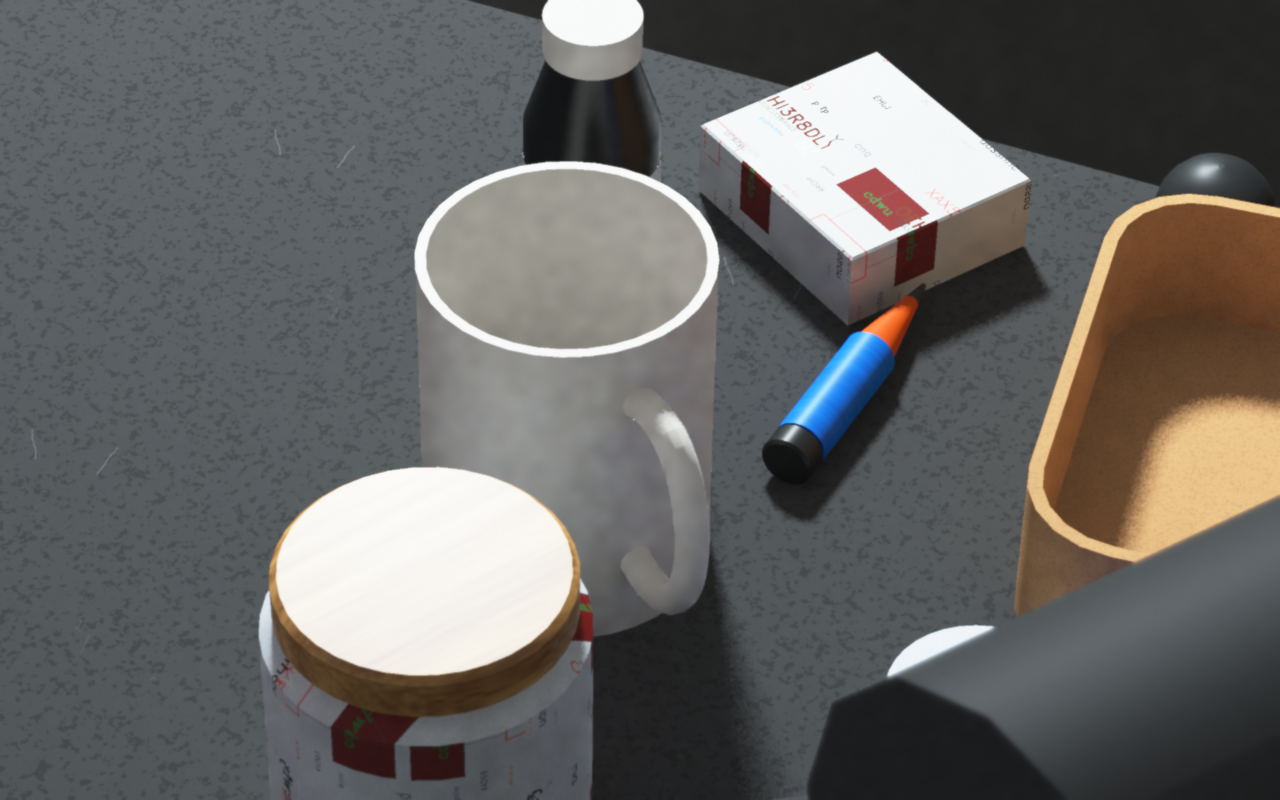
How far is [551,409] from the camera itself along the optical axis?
1090 mm

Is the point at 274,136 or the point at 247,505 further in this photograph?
the point at 274,136

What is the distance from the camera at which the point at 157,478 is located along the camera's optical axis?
1.200m

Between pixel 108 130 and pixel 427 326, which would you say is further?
pixel 108 130

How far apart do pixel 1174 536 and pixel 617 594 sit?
0.174 meters

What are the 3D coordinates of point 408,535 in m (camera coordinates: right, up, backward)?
(-0.060, -0.035, -1.005)

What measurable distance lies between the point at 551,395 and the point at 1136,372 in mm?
237

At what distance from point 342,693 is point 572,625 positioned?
0.203 feet

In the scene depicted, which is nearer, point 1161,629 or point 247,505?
point 1161,629

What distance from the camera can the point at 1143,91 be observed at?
5.572ft

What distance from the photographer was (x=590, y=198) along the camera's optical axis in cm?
114.5

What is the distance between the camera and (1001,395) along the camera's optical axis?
123.4 cm

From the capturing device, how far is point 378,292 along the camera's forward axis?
126.7 centimetres

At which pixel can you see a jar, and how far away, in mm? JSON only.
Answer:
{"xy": [427, 646], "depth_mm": 976}

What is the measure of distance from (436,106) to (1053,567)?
32.3cm

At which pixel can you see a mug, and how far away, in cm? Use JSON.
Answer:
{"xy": [579, 406], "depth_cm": 108.9}

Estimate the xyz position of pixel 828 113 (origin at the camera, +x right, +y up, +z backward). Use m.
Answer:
(0.063, 0.095, -1.293)

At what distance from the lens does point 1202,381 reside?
4.053 ft

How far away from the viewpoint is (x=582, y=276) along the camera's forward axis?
1.166 metres
